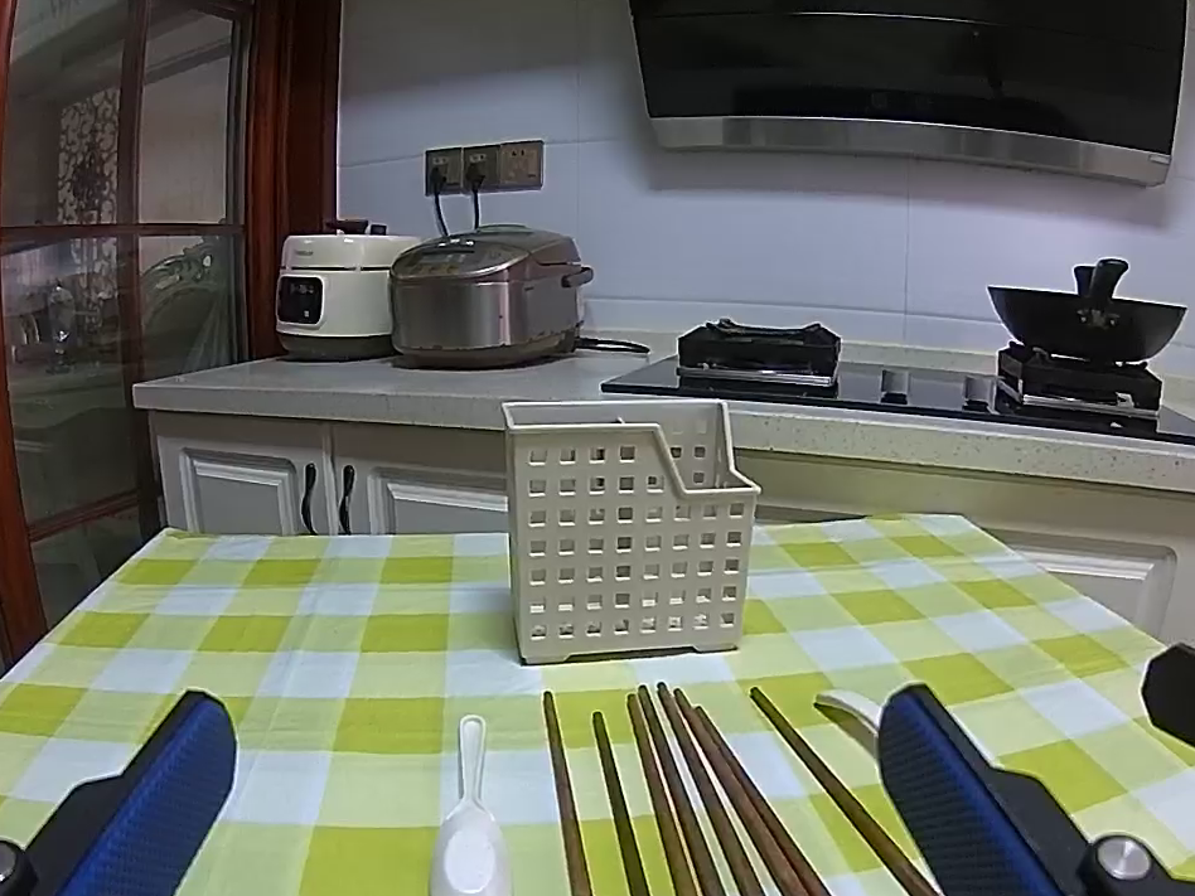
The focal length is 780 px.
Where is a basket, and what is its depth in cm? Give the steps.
Pixel: (625, 558)
Edge pixels: (510, 535), (752, 531)
Apparent size = √((752 − 510)² + (535 − 531)²) = 242 px
Physical size ≈ 14.6 cm
Distance from the camera = focal length × physical size ÷ apparent size = 780 × 14.6 ÷ 242 = 47.1 cm
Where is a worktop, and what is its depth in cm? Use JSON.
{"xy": [310, 609], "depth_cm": 54.3}
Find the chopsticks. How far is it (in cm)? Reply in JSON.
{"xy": [700, 868], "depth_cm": 28.8}
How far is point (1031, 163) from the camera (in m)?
1.022
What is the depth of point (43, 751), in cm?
34.0
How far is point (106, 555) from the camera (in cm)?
128.2
